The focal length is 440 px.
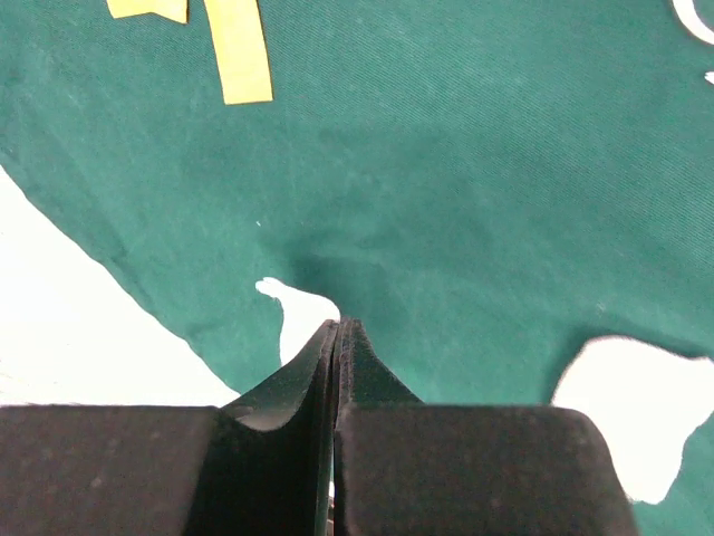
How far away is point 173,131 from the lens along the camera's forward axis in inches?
6.52

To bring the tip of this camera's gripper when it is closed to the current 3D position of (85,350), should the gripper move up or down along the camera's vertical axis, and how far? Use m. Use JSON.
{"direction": "down", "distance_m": 0.031}

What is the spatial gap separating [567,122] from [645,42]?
0.025m

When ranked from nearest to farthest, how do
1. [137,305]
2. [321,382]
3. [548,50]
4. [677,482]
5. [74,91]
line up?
[321,382] < [548,50] < [74,91] < [677,482] < [137,305]

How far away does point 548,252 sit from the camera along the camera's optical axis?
15.1cm

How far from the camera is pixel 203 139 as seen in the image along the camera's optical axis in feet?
0.539

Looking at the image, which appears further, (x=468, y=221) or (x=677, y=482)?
(x=677, y=482)

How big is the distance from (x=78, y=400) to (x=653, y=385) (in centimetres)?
36.8

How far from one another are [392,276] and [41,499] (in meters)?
0.151

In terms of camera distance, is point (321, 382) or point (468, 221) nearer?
point (321, 382)

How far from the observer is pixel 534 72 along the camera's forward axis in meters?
0.123

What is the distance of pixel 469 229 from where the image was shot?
155mm

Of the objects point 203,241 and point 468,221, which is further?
point 203,241

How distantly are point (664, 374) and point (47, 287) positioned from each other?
0.317m

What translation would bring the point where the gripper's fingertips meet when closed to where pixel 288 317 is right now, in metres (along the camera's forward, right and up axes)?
(0.050, -0.026, -0.001)

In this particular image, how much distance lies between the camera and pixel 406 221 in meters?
0.160

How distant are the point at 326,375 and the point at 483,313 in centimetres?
9.4

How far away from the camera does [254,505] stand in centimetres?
4.3

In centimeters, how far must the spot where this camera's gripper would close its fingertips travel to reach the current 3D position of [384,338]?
5.0

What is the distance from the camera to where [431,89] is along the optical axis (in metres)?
0.133

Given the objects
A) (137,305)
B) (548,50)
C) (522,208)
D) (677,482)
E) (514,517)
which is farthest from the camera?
(137,305)

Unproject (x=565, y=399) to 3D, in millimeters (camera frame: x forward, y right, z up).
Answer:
(178, 84, -51)

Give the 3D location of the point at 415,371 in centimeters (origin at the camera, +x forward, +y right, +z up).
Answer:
(19.9, 2.5, -4.4)

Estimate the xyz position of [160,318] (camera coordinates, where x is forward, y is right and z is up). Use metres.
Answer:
(0.223, -0.103, -0.023)

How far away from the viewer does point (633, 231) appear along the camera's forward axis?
0.139 m

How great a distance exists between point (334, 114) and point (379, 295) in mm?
74

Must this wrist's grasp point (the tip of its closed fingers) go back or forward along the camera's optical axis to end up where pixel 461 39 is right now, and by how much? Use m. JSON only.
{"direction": "back", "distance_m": 0.025}
